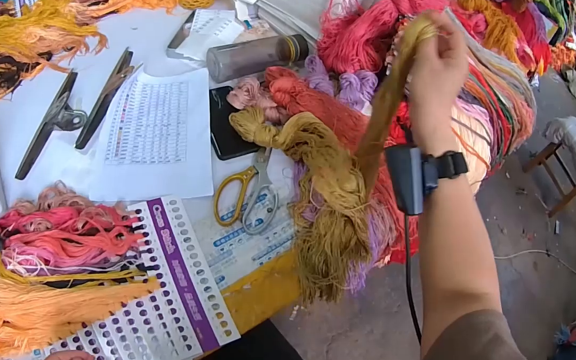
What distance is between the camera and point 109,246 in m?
0.411

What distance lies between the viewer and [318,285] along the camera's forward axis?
1.482 ft

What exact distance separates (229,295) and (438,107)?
1.148 ft

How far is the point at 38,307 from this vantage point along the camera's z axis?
0.329 m

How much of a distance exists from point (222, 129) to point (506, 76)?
0.674 m

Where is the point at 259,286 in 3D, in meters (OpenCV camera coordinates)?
(-0.038, 0.150, 0.444)

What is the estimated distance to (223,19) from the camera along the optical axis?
2.392 feet

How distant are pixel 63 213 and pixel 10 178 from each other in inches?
6.64

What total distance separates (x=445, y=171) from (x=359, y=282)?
23.4cm

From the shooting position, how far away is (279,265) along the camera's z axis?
0.468 m

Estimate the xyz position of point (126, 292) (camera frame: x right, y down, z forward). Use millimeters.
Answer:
(-215, 158, 391)

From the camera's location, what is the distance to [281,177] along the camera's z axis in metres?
0.544

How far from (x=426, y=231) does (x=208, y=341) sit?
0.979ft

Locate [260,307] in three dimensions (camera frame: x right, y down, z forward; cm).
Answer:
(-3.4, 17.5, 42.8)

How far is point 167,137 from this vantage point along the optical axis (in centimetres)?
55.2

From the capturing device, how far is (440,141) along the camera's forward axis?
1.031 feet

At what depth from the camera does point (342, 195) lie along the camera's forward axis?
431 millimetres
